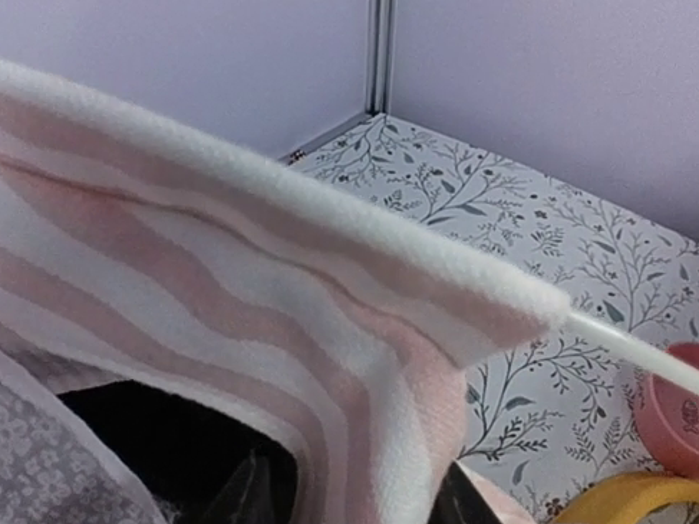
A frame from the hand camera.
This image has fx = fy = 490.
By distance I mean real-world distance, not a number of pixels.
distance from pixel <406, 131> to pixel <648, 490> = 59.2 centimetres
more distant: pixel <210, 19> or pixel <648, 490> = pixel <210, 19>
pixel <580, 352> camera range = 42.0 centimetres
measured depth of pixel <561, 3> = 54.3 centimetres
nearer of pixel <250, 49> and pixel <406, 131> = pixel <250, 49>
